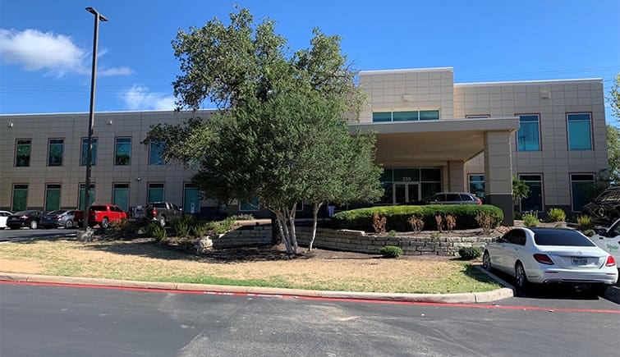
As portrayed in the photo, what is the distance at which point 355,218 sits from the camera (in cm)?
1791

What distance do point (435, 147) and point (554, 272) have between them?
14.9 metres

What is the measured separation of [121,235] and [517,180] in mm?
22340

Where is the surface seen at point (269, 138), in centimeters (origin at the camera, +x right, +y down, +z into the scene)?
(-134, -134, 1455)

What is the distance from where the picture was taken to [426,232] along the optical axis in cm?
1719

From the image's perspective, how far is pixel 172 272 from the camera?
11742 millimetres

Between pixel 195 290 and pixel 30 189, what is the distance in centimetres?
3426

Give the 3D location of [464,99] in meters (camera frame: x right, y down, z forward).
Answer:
(10.63, -5.43, 30.08)

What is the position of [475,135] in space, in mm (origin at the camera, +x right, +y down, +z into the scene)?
(7654, -2018, 20266)

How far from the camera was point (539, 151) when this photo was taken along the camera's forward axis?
29.2 metres

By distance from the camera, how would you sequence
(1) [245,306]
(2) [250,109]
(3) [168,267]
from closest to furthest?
(1) [245,306], (3) [168,267], (2) [250,109]

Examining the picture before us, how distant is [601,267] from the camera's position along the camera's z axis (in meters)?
9.52

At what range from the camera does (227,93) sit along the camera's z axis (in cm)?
1970

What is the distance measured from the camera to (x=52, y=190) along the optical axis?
36.6 m

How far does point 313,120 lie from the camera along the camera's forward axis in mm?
14727

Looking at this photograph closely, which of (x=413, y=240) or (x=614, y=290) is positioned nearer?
(x=614, y=290)

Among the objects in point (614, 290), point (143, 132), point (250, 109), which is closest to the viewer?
point (614, 290)

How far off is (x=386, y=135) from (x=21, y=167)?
32703 millimetres

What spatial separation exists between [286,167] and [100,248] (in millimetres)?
8221

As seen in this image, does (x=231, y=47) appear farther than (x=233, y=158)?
Yes

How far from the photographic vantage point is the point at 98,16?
62.1 ft

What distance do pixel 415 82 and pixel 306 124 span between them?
692 inches

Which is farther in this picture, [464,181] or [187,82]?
[464,181]
